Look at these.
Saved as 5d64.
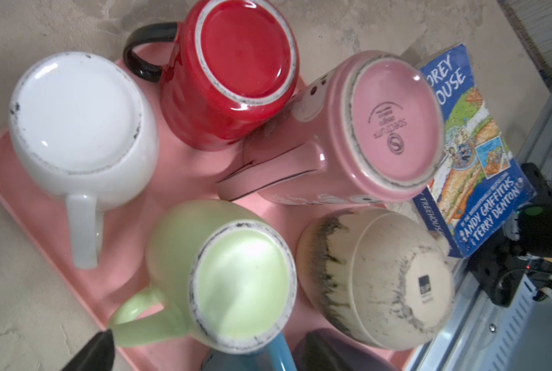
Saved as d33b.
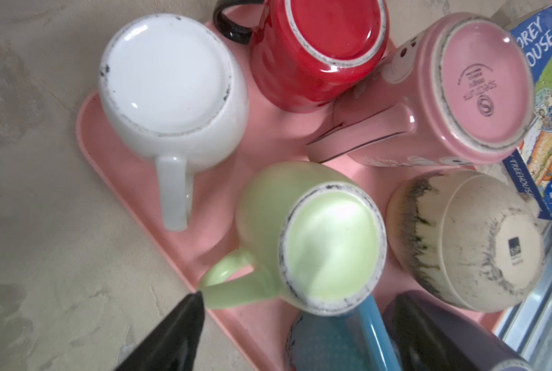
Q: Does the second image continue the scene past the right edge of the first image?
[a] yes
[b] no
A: [b]
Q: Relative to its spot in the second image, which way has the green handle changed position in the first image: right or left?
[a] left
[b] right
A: [a]
